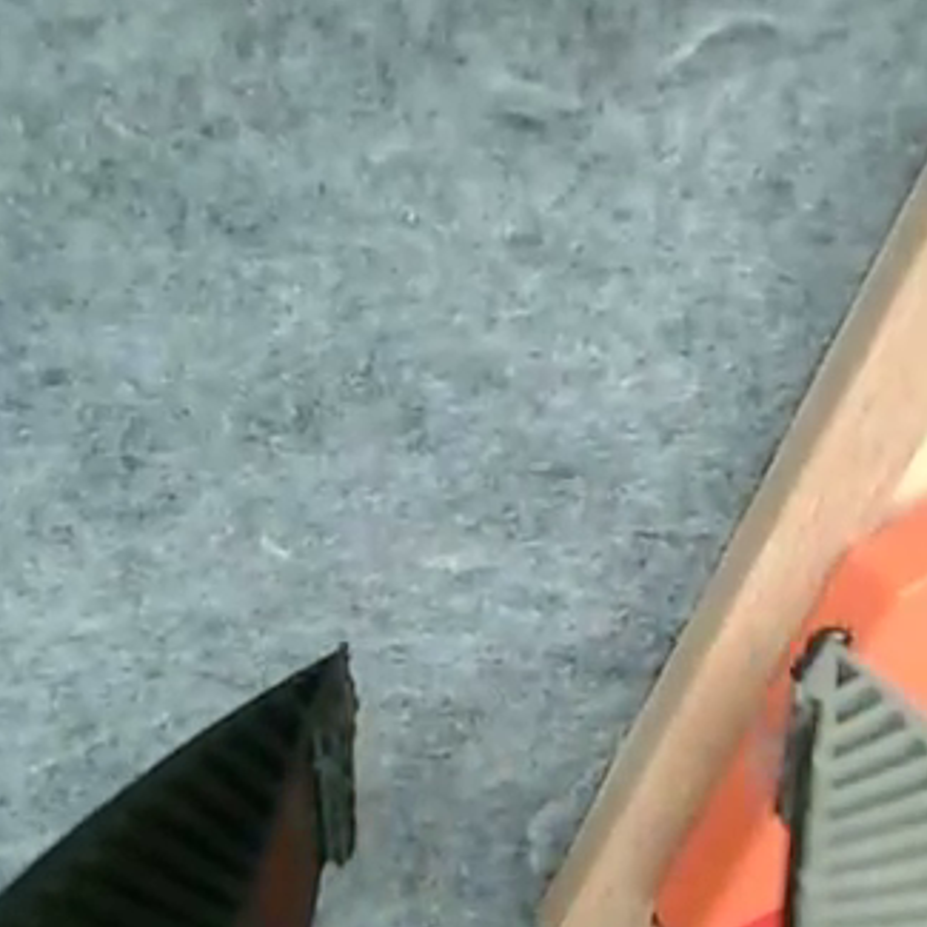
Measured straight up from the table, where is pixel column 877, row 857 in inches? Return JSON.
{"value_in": 2.1}
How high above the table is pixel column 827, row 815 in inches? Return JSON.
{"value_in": 1.9}
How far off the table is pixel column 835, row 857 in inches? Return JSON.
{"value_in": 2.1}
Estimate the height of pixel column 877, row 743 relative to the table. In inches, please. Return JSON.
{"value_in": 1.5}
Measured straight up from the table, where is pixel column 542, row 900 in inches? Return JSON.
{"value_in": 0.0}
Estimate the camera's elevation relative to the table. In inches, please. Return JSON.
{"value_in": 5.2}
